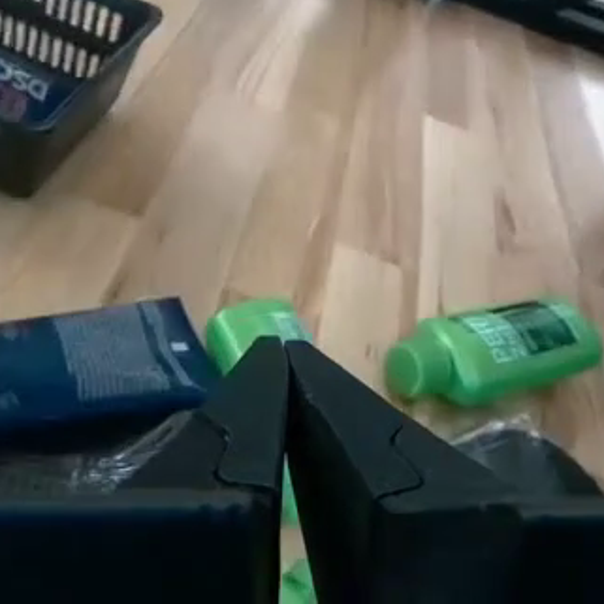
- Hey, can you tell me if the green bottle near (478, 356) is narrower than 5 cm?
A. No
B. Yes
- B. Yes
- Which direction, right or left, would a robot push the blue packet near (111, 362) to get it to the green bottle?
A. left
B. right
- B. right
